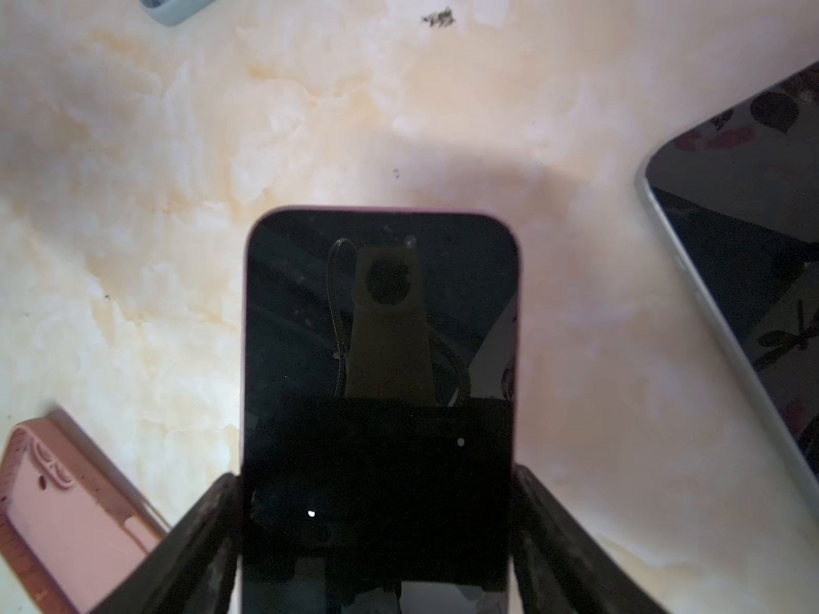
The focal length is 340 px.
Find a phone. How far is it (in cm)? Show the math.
Location: (376, 319)
Edges: (243, 410), (513, 416)
Apparent size = √((513 − 243)² + (416 − 410)²) = 270 px
Actual size ≈ 6.8 cm
Depth = focal length × actual size ÷ apparent size = 340 × 6.8 ÷ 270 = 8.6 cm
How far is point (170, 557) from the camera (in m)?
0.065
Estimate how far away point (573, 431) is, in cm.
11.7
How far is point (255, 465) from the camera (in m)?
0.088
